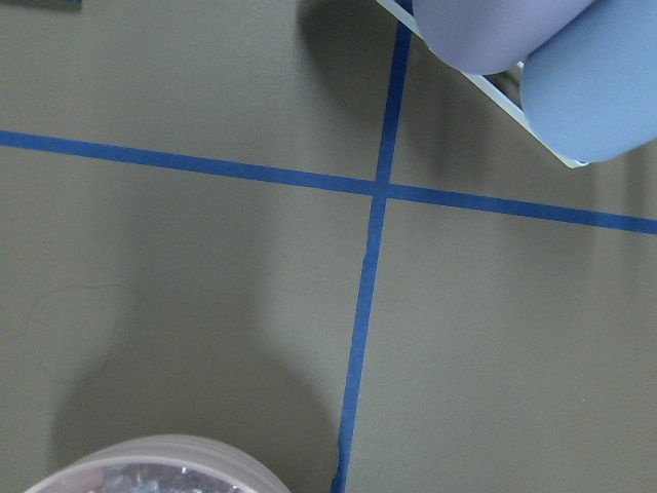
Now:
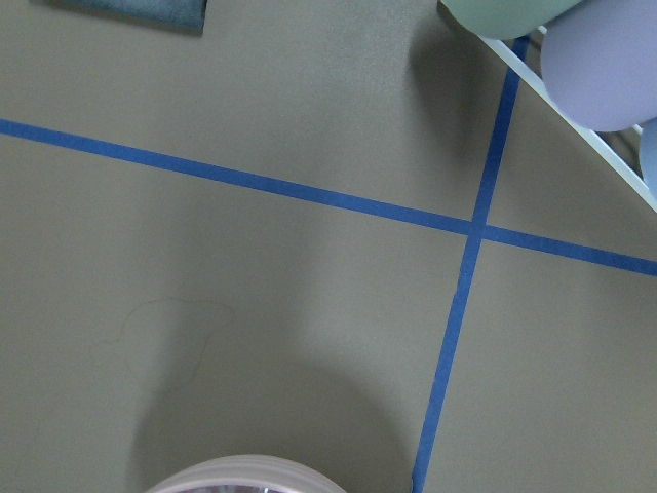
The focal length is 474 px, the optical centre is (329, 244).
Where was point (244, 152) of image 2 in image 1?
[137, 128]
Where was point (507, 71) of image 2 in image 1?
[397, 25]
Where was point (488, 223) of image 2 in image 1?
[391, 181]
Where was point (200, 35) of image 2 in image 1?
[78, 10]
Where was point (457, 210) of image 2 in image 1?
[360, 171]
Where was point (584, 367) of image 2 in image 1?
[499, 317]
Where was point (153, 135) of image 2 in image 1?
[40, 117]
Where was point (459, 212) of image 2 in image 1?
[362, 172]
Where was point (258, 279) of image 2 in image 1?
[163, 258]
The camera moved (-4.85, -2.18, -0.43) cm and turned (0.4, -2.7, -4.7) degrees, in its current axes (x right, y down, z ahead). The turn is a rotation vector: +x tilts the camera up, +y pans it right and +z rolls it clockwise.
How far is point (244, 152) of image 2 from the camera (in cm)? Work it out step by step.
Match in image 1: (137, 128)
Lens distortion: small
Corrected for the turn = (137, 128) rotated by (-0.4, 2.7, 4.7) degrees = (173, 119)
Disparity in x = 173 - 244 = -71 px
Pixels from centre = 173 - 329 = -156 px
Depth = (focal length * move right - pixels from centre * move ahead) / disparity = (474 * (-4.85) - (-156) * (-0.43)) / (-71) = (-2298.9 - 67.08) / (-71) = -2365.98 / (-71) = 33.3 cm
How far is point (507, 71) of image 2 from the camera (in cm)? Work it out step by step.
Match in image 1: (397, 25)
Lens distortion: small
Corrected for the turn = (397, 25) rotated by (-0.4, 2.7, 4.7) degrees = (437, 34)
Disparity in x = 437 - 507 = -70 px
Pixels from centre = 437 - 329 = 108 px
Depth = (focal length * move right - pixels from centre * move ahead) / disparity = (474 * (-4.85) - 108 * (-0.43)) / (-70) = (-2298.9 - (-46.44)) / (-70) = -2252.46 / (-70) = 32.2 cm
